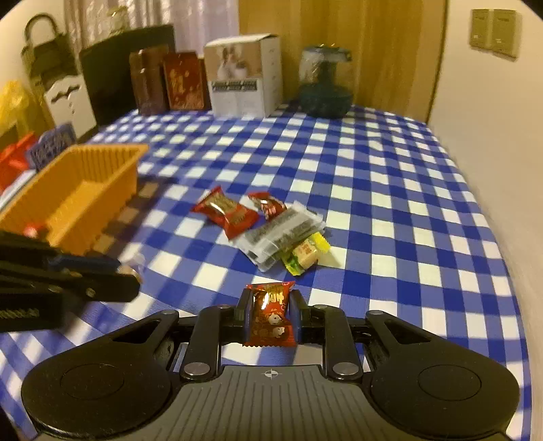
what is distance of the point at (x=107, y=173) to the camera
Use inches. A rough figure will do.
Roughly 14 inches
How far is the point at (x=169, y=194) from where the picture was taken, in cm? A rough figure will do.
Roughly 34 centimetres
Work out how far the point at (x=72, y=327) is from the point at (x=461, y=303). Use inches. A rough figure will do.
Roughly 16 inches
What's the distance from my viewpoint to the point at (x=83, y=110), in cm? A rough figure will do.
Roughly 108 centimetres
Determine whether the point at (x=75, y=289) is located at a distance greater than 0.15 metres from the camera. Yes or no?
No
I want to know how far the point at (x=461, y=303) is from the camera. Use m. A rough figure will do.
Roughly 0.20 metres
